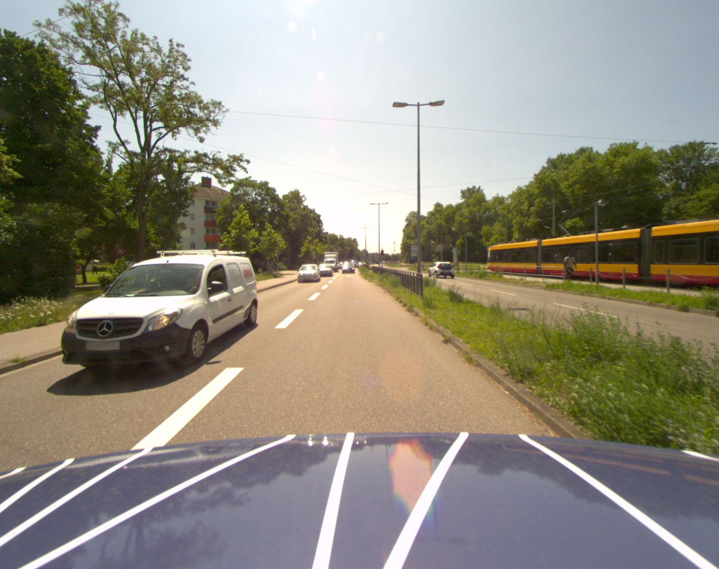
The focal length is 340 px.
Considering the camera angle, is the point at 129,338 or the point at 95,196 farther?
the point at 95,196

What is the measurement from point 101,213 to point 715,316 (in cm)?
2730

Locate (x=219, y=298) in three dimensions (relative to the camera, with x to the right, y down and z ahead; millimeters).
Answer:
(-2410, 227, 5699)

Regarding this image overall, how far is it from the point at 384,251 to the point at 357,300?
30.4 metres

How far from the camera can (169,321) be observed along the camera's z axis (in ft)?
15.8

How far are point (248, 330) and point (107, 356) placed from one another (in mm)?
3821

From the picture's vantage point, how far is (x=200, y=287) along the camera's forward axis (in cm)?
568

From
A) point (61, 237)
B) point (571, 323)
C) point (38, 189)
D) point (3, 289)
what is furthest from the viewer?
point (38, 189)

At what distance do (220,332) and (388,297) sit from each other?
32.4 feet

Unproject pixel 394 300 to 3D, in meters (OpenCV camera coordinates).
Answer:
(1.38, 0.63, 13.76)

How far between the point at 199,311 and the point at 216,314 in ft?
2.04

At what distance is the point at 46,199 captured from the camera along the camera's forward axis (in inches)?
622

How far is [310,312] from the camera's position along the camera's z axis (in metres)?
11.2

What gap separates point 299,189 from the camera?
7295cm

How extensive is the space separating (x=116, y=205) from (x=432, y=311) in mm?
23669

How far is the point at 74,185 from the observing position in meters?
15.7

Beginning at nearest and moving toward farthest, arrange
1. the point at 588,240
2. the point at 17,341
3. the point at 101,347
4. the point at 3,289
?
the point at 101,347 → the point at 17,341 → the point at 3,289 → the point at 588,240

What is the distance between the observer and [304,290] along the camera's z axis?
65.7 ft

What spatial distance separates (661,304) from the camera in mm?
11838

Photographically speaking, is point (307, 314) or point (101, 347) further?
point (307, 314)

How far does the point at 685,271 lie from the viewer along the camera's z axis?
17.5m

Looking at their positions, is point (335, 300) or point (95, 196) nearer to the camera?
point (335, 300)

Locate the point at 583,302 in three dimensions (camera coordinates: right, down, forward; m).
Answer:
(8.98, 0.72, 13.84)
